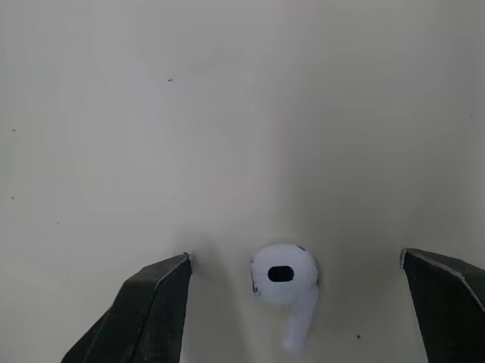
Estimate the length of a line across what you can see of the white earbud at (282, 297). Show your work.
True span: about 1.5 cm
Opposite edges: (260, 297), (318, 297)
Span in pixels = 318 - 260 = 58 px
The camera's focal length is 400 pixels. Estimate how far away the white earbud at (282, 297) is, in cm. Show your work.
Depth = focal length * true span / span in pixels = 400 * 1.5 / 58 = 10.3 cm
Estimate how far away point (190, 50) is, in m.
0.089
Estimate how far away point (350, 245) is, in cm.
9.9
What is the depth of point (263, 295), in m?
0.099
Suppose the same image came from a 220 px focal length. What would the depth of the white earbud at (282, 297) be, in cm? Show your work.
Depth = focal length * true span / span in pixels = 220 * 1.5 / 58 = 5.7 cm
